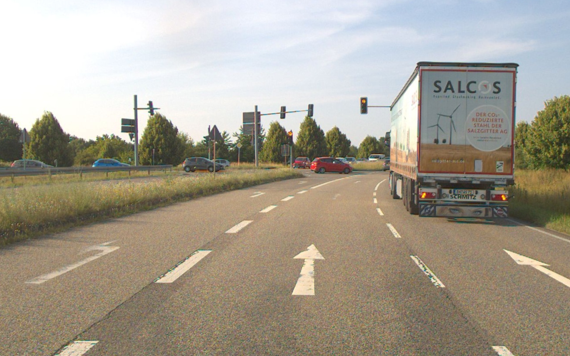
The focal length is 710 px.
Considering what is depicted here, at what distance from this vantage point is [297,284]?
8.86m

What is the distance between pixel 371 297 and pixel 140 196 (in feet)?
48.2

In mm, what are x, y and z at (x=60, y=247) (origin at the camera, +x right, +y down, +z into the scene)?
(-3817, 1134, 12166)

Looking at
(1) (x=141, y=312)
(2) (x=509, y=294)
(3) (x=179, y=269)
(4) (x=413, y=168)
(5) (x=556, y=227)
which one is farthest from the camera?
(4) (x=413, y=168)

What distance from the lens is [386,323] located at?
6810 millimetres

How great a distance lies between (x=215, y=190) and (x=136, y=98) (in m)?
40.7

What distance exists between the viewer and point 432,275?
9.63 m

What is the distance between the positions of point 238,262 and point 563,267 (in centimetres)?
495

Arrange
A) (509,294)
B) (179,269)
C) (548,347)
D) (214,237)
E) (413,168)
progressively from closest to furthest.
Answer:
(548,347) → (509,294) → (179,269) → (214,237) → (413,168)

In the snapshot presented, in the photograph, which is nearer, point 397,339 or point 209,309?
point 397,339

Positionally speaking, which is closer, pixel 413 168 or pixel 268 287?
pixel 268 287

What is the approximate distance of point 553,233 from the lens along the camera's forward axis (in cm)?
1619

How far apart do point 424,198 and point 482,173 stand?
1725 mm

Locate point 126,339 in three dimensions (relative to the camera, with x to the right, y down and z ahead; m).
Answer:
(-1.36, 1.32, 6.13)

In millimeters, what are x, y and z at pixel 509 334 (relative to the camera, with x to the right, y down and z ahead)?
(2037, 1354, 6349)

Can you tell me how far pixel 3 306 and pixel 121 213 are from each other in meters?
11.3

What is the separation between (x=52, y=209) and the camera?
15688mm

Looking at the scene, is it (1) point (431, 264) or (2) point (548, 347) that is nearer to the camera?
(2) point (548, 347)

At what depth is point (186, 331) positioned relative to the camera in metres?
6.50

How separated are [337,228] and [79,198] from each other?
251 inches

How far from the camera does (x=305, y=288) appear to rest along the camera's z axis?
8.55m

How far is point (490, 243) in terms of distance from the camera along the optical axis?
13.6m

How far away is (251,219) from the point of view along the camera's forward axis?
59.5ft
